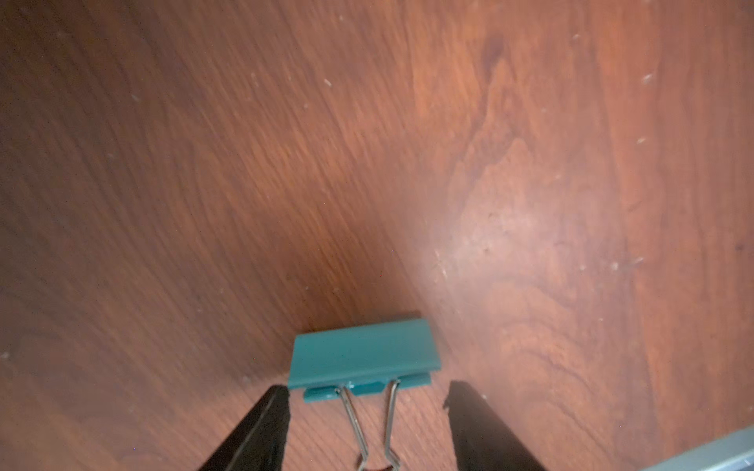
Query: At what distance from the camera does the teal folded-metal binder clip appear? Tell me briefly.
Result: Its depth is about 9.4 centimeters.
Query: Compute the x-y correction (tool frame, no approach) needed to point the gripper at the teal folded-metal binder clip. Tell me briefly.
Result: About 0.6 centimeters to the left and 1.0 centimeters up.
